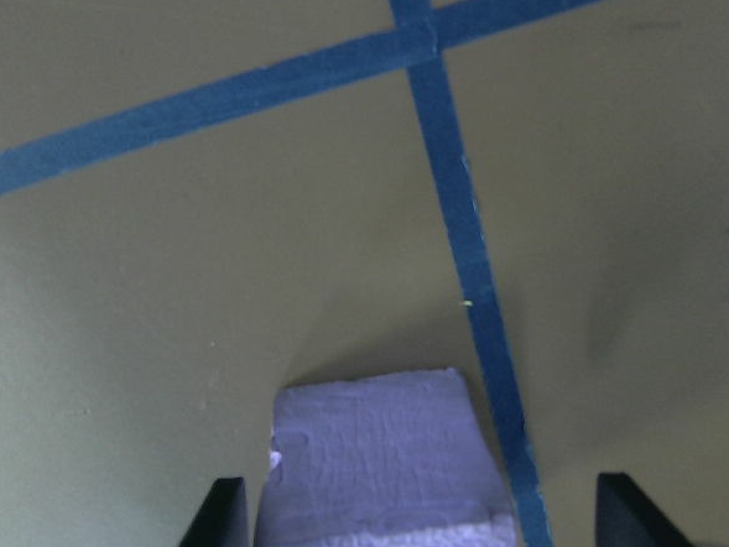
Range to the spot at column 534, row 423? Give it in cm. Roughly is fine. 19 cm.
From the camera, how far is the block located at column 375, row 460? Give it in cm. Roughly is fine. 14 cm.
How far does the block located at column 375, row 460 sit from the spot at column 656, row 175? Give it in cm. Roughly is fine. 11 cm.
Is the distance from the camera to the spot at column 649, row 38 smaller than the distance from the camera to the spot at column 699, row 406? Yes.
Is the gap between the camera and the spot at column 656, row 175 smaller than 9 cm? No.
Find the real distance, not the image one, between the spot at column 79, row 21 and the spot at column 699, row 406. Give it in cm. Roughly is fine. 22 cm.
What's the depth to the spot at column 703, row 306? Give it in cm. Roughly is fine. 18 cm.
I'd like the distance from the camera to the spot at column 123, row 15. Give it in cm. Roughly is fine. 14 cm.
